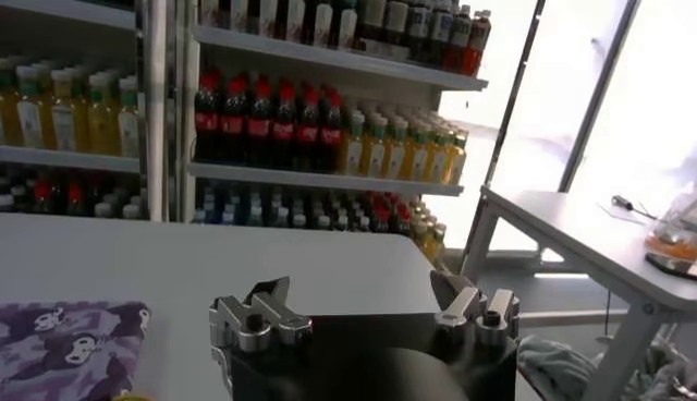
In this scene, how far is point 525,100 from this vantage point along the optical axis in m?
1.917

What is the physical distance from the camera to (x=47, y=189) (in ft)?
3.175

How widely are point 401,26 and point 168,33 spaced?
2.049 ft

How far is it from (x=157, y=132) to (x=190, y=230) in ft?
1.503

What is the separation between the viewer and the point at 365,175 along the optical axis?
3.802 ft

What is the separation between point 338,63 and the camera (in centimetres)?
102.6

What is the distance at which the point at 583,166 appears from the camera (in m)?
2.170

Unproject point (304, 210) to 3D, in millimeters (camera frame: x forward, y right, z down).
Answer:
(1264, -170, 21)

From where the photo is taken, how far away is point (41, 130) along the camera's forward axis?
0.900m

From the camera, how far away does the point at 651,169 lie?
231.4 centimetres

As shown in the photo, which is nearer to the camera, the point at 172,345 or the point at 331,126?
the point at 172,345

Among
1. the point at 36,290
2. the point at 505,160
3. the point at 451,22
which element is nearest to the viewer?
the point at 36,290

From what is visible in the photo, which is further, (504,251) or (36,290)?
(504,251)

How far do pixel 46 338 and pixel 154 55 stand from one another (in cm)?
71.9

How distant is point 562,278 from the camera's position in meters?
2.382

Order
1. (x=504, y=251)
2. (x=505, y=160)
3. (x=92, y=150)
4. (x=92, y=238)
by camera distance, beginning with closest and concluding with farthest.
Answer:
(x=92, y=238) < (x=92, y=150) < (x=505, y=160) < (x=504, y=251)

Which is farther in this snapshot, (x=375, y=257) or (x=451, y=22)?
(x=451, y=22)

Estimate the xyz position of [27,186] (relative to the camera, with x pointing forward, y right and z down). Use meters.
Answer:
(1.024, -0.930, -0.051)

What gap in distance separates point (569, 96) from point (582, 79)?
108 millimetres

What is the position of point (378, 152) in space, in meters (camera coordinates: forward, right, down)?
(1.137, 0.080, -0.166)

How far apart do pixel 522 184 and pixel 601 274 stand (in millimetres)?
1529

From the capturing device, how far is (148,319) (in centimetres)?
32.4

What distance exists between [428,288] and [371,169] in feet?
2.295
